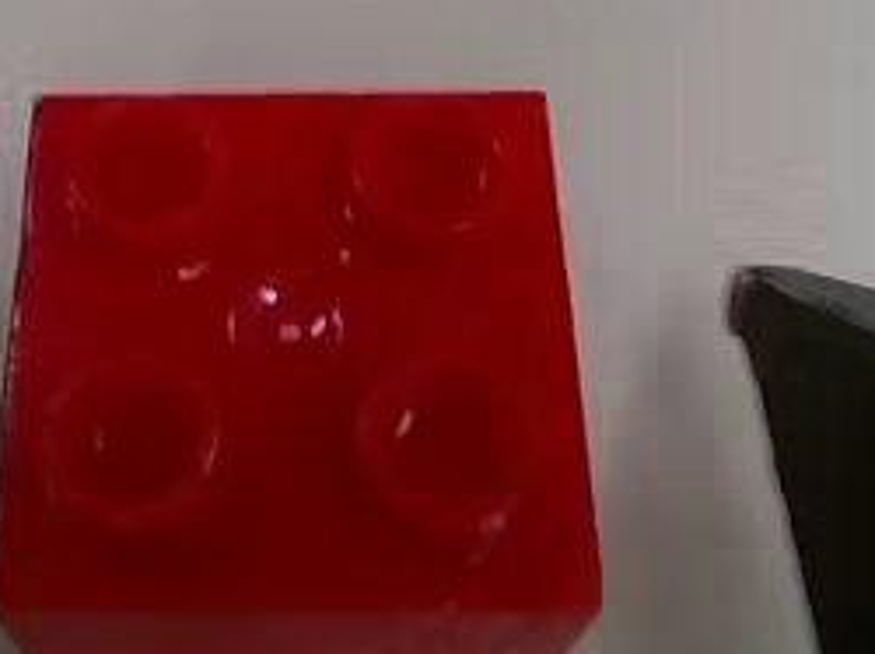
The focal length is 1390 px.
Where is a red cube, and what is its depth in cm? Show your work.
Position in the image: (299, 389)
Endpoints: (0, 415), (581, 410)
Apparent size = sqrt((581 - 0)**2 + (415 - 410)**2) = 581 px
Actual size ~ 3.2 cm
Depth = focal length * actual size / apparent size = 1390 * 3.2 / 581 = 7.7 cm
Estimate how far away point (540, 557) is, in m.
0.07
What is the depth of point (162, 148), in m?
0.09
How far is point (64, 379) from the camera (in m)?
0.08
